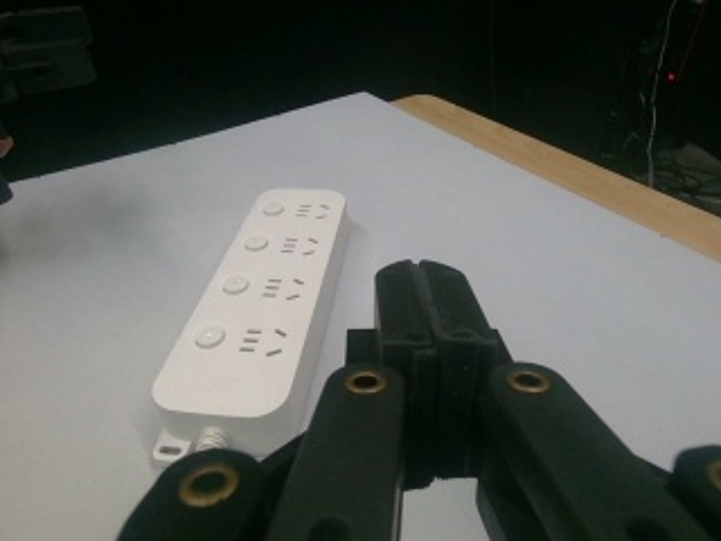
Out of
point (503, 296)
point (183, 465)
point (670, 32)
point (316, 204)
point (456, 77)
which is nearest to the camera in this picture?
point (183, 465)

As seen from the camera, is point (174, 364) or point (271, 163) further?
point (271, 163)

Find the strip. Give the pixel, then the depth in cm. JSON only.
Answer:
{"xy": [257, 305], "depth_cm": 28.0}

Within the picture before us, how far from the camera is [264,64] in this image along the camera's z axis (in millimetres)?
933

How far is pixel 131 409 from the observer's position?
0.262 meters

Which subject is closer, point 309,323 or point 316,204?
point 309,323

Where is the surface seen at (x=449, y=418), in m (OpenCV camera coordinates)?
(0.014, 0.024, 0.079)

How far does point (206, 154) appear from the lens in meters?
0.507

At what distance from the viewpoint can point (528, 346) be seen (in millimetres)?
294

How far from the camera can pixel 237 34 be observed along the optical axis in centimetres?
87.0

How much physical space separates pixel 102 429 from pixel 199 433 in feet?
0.200

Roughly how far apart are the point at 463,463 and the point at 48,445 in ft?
0.810

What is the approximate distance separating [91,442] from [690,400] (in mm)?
315

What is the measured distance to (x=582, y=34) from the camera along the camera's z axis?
1.465 meters

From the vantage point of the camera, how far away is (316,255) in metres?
0.315

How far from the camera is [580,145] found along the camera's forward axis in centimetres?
167.2

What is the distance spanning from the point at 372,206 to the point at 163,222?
0.176 metres

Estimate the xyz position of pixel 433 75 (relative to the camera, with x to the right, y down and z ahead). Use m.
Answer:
(0.210, -0.560, 1.402)
